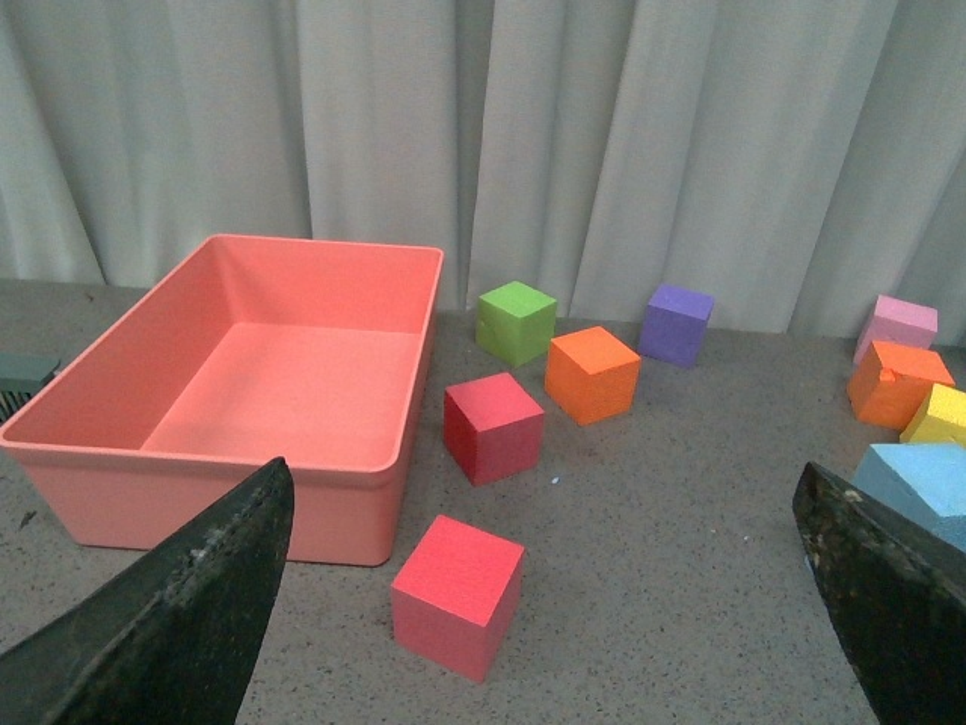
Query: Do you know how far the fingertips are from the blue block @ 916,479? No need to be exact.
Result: 36 centimeters.
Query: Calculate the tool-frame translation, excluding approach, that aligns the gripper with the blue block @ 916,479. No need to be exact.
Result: 25 centimeters right and 16 centimeters down.
